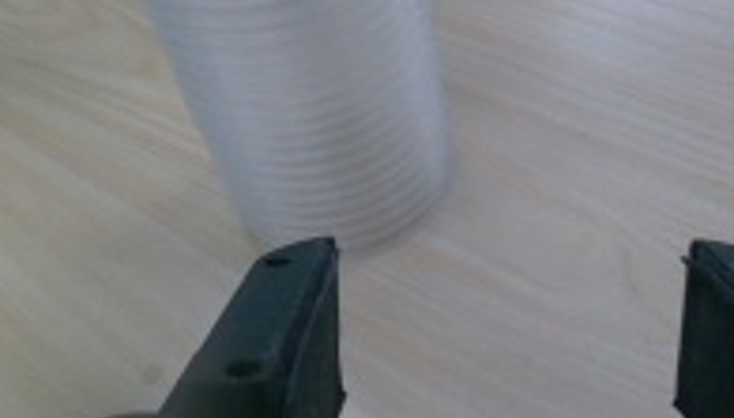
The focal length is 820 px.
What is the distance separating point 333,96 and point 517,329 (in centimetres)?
7.6

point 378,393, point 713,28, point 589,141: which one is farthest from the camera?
point 713,28

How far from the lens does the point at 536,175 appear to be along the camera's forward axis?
0.817ft

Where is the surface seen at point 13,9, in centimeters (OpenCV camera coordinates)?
(-16.0, -9.1, 39.4)

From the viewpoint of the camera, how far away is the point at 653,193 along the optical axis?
9.23 inches

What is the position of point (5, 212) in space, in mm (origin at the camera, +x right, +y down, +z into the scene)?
(-120, 2, 287)

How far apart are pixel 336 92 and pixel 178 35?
4.0cm

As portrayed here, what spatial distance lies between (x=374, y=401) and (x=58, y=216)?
13.6 centimetres

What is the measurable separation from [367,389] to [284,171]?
61 millimetres

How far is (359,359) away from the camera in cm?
21.3

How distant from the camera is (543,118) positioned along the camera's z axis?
268mm

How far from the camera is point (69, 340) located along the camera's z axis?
0.239 meters

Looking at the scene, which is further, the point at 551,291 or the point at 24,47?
the point at 24,47

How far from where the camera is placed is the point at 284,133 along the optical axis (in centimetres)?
21.1

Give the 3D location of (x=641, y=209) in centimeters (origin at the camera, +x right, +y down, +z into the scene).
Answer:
(8.0, 0.0, 23.1)

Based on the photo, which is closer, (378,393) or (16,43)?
(378,393)

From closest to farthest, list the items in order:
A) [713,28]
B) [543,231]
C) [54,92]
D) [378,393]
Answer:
[378,393]
[543,231]
[713,28]
[54,92]

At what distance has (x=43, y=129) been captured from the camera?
0.318 metres

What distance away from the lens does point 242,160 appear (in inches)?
8.83

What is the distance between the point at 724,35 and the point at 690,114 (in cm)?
4.6

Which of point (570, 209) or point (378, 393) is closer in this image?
point (378, 393)

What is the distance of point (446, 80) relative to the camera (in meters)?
0.292

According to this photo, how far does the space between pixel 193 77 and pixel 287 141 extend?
2.8 centimetres
